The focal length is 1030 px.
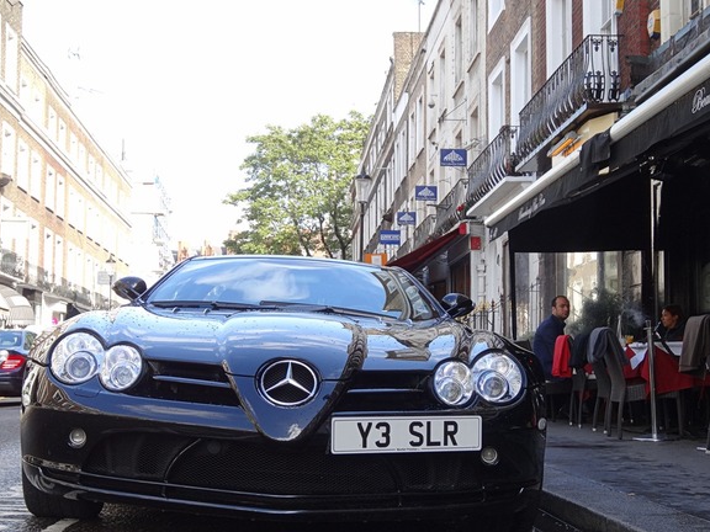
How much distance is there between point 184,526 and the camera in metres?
4.79

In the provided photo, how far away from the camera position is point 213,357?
4.13 meters

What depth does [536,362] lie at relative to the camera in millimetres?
4834

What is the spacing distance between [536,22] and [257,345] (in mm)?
17011

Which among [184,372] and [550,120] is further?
[550,120]

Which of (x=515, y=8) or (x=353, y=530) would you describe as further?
(x=515, y=8)

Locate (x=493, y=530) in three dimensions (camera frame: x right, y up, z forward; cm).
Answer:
(60, -115, 451)

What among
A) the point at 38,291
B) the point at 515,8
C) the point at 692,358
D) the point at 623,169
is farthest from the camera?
the point at 38,291

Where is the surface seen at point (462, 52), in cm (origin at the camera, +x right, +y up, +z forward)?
(299, 594, 2874)

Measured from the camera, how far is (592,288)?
14930 millimetres

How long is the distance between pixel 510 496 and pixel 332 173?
5804 centimetres

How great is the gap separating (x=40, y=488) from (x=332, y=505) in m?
1.26

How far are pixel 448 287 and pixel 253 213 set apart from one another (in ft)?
99.0

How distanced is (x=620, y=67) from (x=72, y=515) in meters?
12.0

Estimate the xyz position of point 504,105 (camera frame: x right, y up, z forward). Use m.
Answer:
(3.37, 3.62, 23.29)

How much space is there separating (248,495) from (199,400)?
417 millimetres

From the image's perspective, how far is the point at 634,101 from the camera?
13743mm

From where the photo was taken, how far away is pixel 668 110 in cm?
704

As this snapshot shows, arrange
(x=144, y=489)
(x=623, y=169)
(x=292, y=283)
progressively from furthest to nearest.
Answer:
(x=623, y=169) → (x=292, y=283) → (x=144, y=489)

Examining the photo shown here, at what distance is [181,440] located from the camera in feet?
13.0

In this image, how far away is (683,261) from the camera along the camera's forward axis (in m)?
12.9

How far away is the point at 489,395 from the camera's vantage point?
428 centimetres

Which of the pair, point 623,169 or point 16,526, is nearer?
point 16,526
